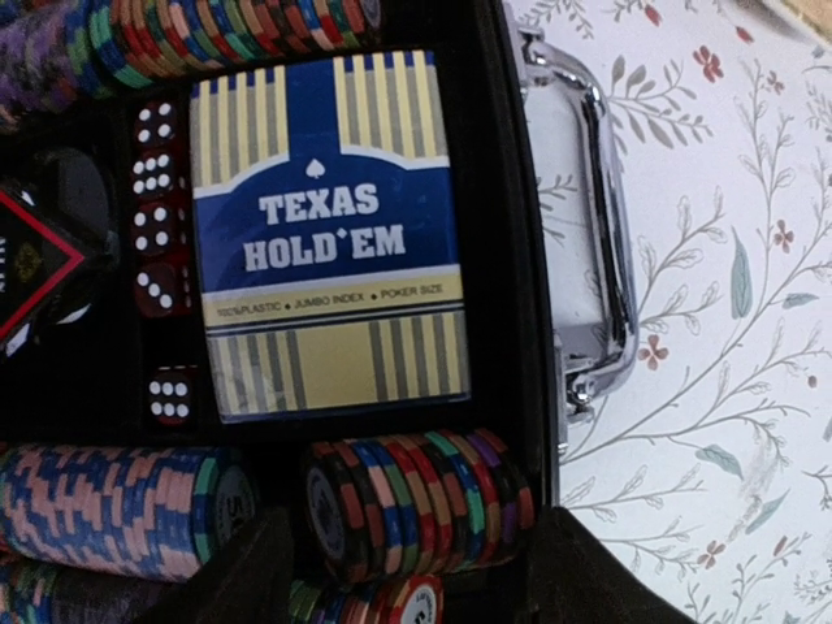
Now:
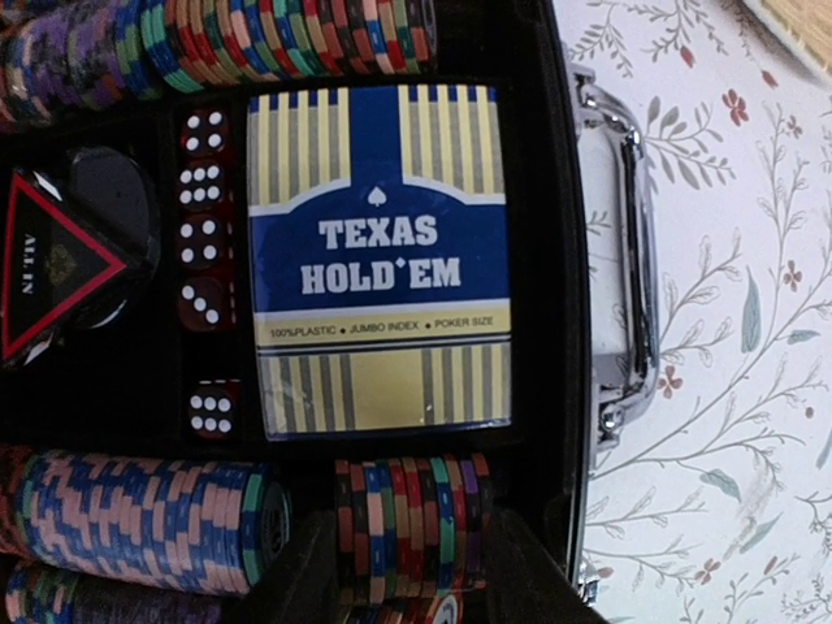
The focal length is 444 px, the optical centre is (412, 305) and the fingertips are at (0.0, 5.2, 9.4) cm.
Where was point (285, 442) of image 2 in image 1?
[239, 424]
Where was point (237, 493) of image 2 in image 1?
[190, 476]
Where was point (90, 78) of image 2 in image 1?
[47, 82]
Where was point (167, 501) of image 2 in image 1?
[124, 486]
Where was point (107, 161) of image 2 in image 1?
[70, 161]
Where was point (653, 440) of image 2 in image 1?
[640, 415]
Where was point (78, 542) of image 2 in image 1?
[47, 531]
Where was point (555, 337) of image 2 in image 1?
[506, 301]
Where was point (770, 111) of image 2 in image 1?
[747, 66]
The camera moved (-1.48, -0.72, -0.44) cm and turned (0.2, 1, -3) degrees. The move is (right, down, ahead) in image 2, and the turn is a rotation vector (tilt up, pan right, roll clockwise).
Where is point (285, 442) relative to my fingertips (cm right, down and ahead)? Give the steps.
Same point in image 1: (239, 424)
Lens distortion: too large to triangulate
Depth ≈ 10.9 cm
Right of the camera ≈ -3.3 cm
Down from the camera ≈ 3.6 cm
From the fingertips = (right, down, depth) − fingertips = (-3.3, 3.6, 10.9) − (0.0, 5.2, 9.4) = (-3.3, -1.6, 1.5) cm
Between the fingers? no
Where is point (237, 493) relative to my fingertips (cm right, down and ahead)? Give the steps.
Same point in image 1: (190, 476)
Lens distortion: too large to triangulate
Depth ≈ 9.7 cm
Right of the camera ≈ -4.3 cm
Down from the camera ≈ 4.6 cm
From the fingertips = (right, down, depth) − fingertips = (-4.3, 4.6, 9.7) − (0.0, 5.2, 9.4) = (-4.3, -0.6, 0.3) cm
Between the fingers? maybe
